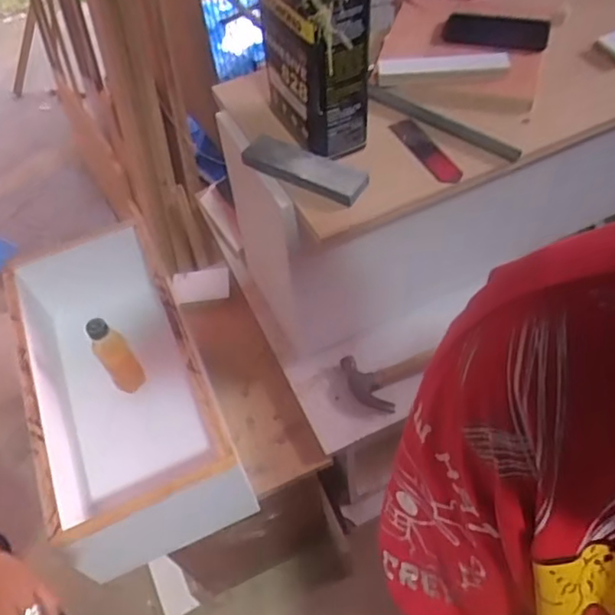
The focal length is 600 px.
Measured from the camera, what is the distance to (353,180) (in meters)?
0.812

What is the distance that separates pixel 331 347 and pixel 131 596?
0.814 m

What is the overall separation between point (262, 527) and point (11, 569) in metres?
0.703

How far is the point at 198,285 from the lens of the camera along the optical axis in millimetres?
1352

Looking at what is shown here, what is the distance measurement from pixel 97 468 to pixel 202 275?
0.517m

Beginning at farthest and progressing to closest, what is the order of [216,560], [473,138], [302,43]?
[216,560], [473,138], [302,43]

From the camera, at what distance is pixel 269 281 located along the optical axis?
1054 millimetres

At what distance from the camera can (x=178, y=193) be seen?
1453 millimetres

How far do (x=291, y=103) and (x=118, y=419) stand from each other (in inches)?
22.76

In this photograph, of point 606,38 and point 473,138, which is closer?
point 473,138

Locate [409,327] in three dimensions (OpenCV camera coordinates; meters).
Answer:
(0.202, 0.040, 1.195)

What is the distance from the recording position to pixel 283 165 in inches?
33.26

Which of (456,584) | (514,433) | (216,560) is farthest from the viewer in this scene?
(216,560)

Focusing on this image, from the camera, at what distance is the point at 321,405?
44.42 inches

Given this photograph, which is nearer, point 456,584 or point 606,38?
point 456,584

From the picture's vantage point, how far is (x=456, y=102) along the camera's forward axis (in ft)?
3.166

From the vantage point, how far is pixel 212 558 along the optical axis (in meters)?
1.185

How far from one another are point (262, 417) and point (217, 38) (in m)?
1.864

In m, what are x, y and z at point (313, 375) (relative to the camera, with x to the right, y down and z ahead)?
(0.011, 0.129, 1.139)

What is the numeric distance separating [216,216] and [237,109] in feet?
1.341

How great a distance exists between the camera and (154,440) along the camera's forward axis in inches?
40.43

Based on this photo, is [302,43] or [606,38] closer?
[302,43]

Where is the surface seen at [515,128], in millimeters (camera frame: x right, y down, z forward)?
(318, -275, 925)
